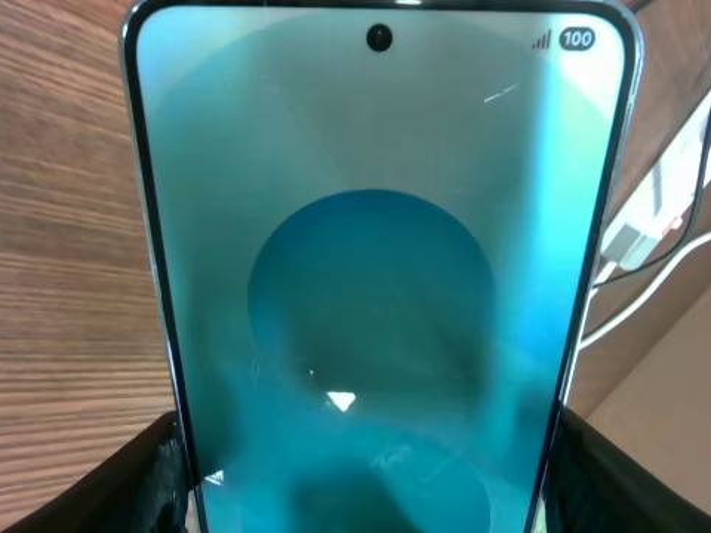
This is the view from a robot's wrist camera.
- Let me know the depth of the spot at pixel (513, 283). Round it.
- 8 centimeters or so.
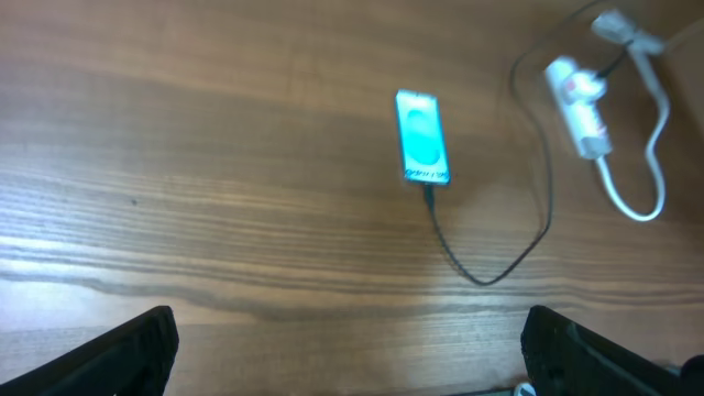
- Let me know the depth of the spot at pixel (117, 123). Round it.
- 38 centimeters or so.
